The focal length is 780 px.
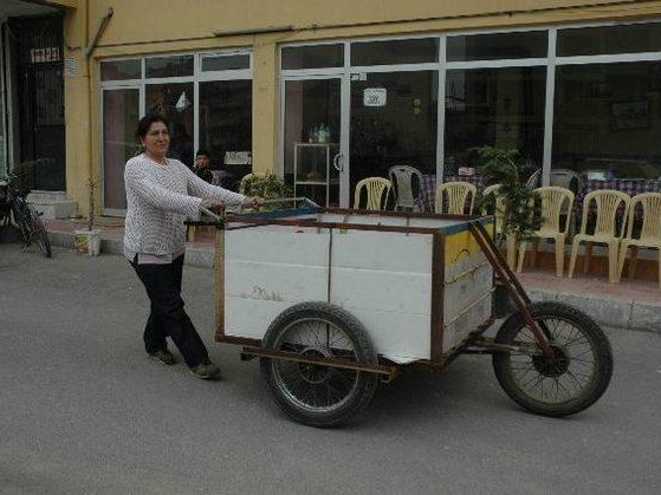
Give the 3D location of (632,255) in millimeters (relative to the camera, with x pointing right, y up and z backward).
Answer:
(3217, -88, -8343)

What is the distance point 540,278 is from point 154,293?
463 centimetres

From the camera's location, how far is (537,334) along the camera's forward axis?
4512 millimetres

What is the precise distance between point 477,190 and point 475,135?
2.53 feet

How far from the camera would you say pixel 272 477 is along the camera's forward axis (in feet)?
12.3

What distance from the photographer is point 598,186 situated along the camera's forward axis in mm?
8935

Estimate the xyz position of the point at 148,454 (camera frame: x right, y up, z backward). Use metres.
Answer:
(-0.94, -1.07, -4.01)

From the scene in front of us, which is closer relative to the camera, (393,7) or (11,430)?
(11,430)

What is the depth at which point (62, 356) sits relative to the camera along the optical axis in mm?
5772

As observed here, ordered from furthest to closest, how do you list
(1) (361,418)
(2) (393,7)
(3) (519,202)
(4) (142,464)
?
(2) (393,7) > (3) (519,202) > (1) (361,418) > (4) (142,464)

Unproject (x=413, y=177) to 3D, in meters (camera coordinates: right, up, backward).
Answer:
(1.09, 0.92, -10.31)

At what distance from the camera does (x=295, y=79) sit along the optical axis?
1110cm

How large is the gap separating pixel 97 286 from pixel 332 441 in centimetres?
505

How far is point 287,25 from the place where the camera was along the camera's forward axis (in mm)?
10824

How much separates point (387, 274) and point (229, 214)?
3.66 ft

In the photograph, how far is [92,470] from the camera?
3789 mm

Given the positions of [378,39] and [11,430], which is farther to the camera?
[378,39]

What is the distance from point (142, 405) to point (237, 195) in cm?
156

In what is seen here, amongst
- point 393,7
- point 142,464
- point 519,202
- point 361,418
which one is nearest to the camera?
point 142,464

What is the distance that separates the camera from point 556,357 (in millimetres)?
4572

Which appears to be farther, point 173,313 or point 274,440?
point 173,313

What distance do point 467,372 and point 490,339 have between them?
0.78m

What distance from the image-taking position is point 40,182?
46.5 feet
